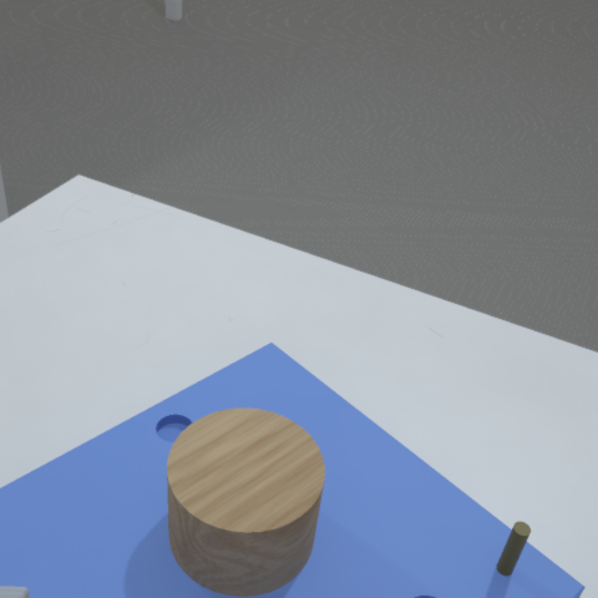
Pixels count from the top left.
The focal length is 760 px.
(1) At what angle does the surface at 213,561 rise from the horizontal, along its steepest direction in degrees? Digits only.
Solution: 90
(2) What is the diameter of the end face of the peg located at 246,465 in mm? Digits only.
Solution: 43
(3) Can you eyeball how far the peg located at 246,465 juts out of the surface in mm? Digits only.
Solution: 29
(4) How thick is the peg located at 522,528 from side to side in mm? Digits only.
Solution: 5
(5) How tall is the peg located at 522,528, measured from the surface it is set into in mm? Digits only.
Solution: 19
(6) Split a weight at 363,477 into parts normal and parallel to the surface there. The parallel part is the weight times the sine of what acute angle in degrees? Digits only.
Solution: 0
